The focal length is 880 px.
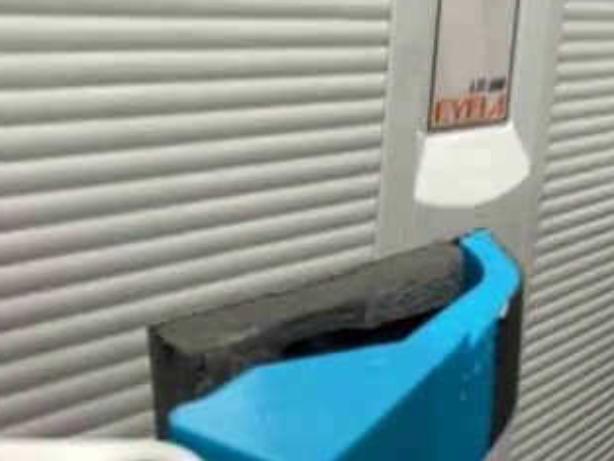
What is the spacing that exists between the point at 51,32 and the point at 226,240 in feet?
0.22

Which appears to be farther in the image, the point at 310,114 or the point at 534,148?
the point at 534,148

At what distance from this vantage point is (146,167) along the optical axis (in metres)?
0.20

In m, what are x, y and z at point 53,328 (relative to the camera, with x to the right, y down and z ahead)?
(-0.054, 0.021, 0.203)

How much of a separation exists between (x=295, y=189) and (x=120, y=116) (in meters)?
0.05

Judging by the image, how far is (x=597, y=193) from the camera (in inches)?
13.30

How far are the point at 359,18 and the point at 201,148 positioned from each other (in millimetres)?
57

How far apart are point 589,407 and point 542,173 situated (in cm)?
13.4

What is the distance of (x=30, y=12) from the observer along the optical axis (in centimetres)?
17.9

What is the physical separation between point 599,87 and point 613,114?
0.065ft

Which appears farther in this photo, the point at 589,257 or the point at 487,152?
the point at 589,257

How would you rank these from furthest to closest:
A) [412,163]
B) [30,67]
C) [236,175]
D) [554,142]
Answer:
[554,142], [412,163], [236,175], [30,67]

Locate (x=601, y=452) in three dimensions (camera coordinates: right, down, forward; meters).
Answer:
(0.136, 0.103, 0.407)

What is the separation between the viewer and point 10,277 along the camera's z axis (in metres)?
0.19

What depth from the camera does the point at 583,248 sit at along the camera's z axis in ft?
1.12

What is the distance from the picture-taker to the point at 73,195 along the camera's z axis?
195mm

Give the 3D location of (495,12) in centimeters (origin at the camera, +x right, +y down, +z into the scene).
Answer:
(5.9, -6.8, 26.8)

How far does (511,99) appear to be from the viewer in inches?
11.24

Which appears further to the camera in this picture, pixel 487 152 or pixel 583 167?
pixel 583 167

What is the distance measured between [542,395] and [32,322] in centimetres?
22.0

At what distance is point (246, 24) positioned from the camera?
0.685 feet

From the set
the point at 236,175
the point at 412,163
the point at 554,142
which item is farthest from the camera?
the point at 554,142

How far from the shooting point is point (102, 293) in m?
0.21
